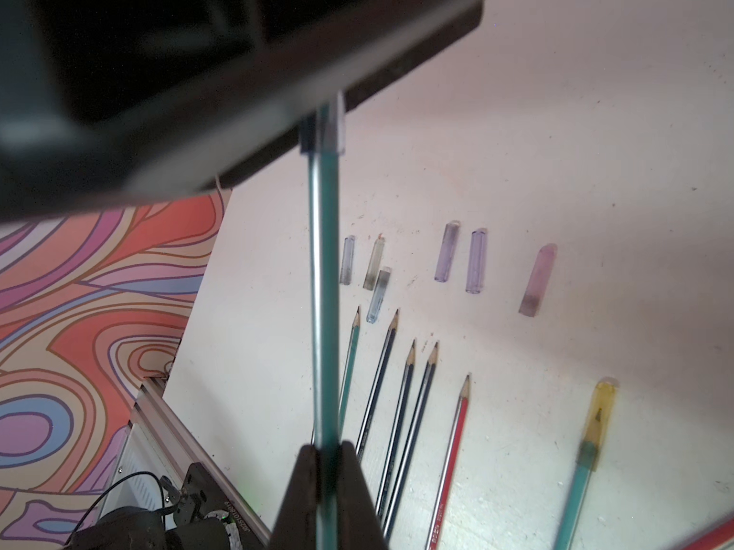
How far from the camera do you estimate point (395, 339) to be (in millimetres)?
297

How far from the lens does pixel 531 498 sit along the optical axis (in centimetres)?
21.9

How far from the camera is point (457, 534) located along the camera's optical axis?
0.762ft

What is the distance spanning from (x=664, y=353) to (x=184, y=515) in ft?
1.536

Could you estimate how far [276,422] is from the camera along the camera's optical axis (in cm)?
34.0

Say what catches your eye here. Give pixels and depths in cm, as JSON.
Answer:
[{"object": "yellowish cover", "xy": [597, 419], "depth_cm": 21.5}, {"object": "green pencil", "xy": [324, 290], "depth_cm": 8.0}]

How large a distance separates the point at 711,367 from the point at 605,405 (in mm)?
53

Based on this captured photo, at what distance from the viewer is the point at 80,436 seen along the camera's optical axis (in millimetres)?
455

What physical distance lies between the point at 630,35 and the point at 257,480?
1.629ft

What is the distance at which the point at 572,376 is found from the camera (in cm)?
22.7

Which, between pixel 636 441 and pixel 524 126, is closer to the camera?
pixel 636 441

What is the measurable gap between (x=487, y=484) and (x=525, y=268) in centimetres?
14.8

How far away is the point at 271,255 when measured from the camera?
0.422 metres

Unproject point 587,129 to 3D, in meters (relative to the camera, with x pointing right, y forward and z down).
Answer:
(0.166, 0.268, -0.104)

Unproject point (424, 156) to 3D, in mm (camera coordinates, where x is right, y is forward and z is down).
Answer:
(56, 338, -113)

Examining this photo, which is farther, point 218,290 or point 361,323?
point 218,290

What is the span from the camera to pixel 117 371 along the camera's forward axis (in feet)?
1.566
